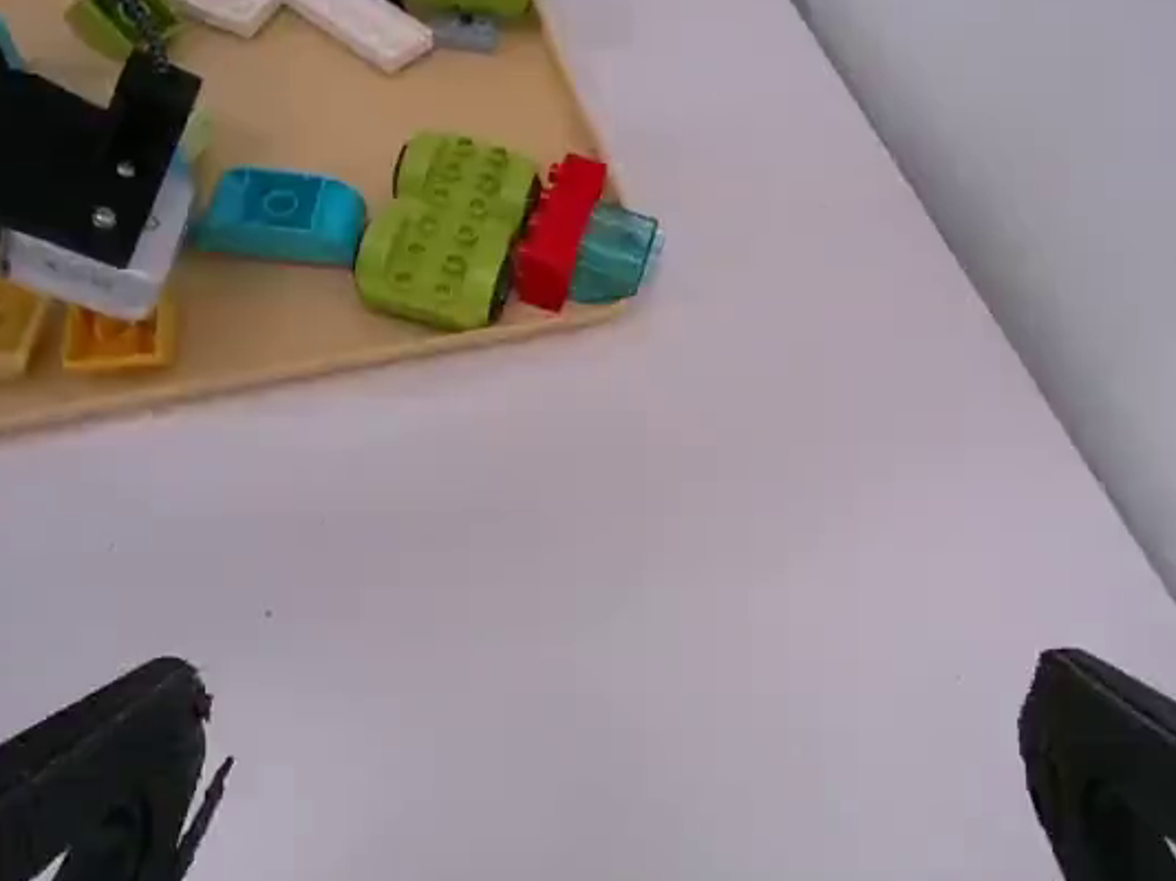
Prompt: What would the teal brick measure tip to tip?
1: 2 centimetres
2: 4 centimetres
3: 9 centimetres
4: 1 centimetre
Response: 2

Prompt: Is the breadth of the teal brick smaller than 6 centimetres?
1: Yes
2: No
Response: 1

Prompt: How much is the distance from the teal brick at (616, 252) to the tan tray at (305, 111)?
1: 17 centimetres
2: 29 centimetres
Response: 1

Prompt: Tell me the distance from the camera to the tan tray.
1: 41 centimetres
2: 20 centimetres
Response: 1

